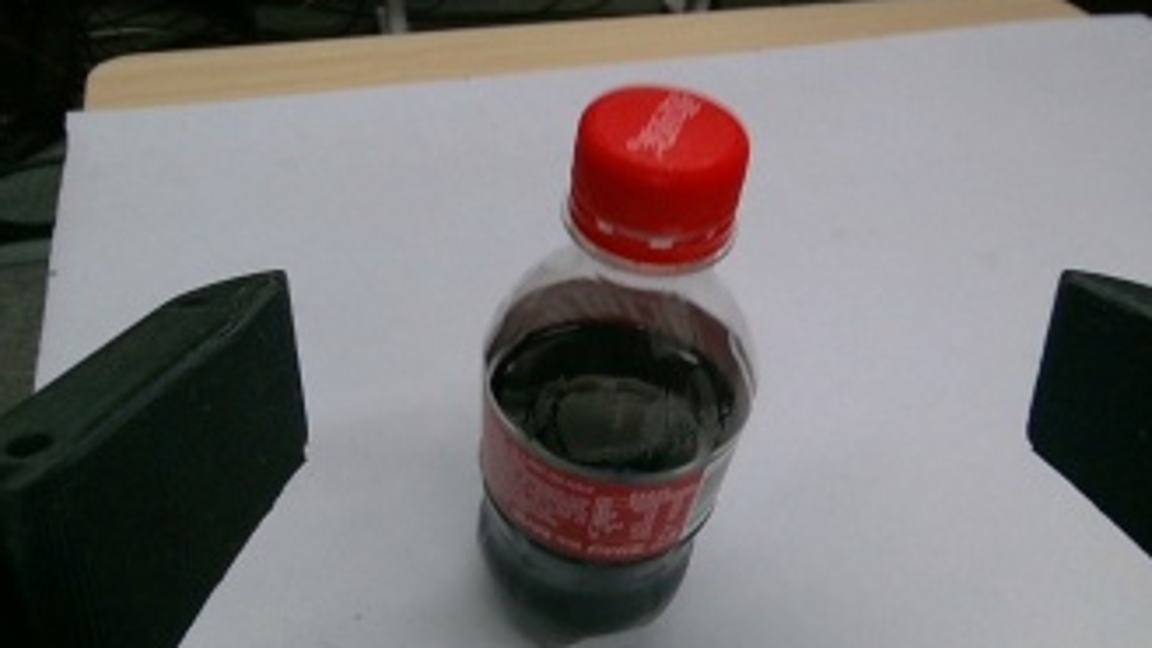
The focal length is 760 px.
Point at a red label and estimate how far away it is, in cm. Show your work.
Position in the image: (597, 520)
Edge pixels: (486, 466), (684, 526)
Span in pixels = sqrt((684 - 486)^2 + (526 - 466)^2) = 207 px
Actual span: about 4.7 cm
Distance from the camera = focal length * actual span / span in pixels = 760 * 4.7 / 207 = 17.3 cm
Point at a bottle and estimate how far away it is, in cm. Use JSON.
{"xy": [618, 380], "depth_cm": 16.1}
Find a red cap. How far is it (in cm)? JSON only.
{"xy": [660, 141], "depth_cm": 14.6}
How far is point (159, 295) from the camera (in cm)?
29.5
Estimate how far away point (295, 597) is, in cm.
22.1
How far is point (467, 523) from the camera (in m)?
0.24
